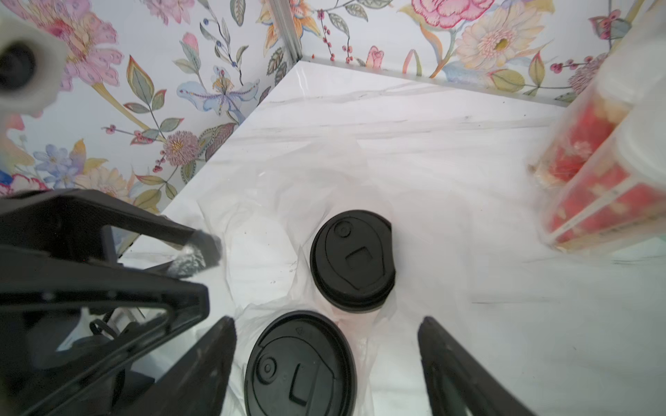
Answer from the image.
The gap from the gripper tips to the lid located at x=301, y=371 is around 0.10m.
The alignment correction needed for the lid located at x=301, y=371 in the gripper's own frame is 0.02m left and 0.09m down.
